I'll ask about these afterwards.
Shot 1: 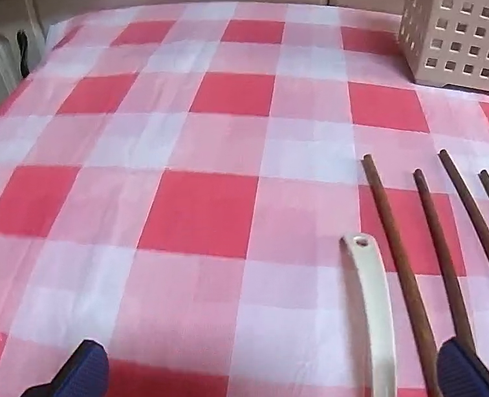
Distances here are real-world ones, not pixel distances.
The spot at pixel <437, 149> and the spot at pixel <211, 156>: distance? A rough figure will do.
15 centimeters
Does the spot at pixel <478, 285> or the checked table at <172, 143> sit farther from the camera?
The checked table at <172, 143>
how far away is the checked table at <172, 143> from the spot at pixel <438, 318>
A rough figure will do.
18 centimeters
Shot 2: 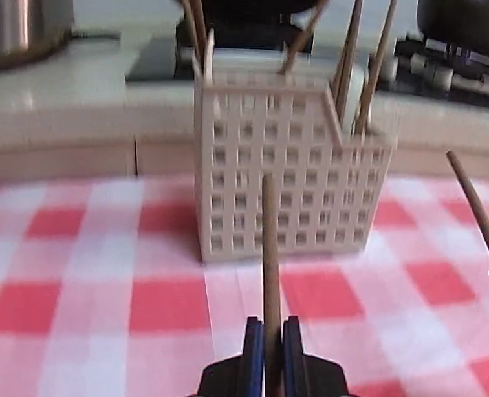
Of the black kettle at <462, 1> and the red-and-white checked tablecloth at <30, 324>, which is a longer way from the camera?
The black kettle
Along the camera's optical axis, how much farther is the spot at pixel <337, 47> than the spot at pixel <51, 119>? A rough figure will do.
50 centimeters
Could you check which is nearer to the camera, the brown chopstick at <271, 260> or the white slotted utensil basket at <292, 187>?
The brown chopstick
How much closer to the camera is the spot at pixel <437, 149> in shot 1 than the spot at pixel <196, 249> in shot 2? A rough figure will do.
9 centimeters
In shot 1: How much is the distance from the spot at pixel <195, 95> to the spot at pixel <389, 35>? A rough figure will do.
21 centimeters
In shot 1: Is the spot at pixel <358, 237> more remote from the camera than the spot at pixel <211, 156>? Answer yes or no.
No
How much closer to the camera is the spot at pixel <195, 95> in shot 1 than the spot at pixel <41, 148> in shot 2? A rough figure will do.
10 centimeters
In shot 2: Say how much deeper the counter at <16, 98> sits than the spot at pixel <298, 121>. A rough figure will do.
14 centimeters
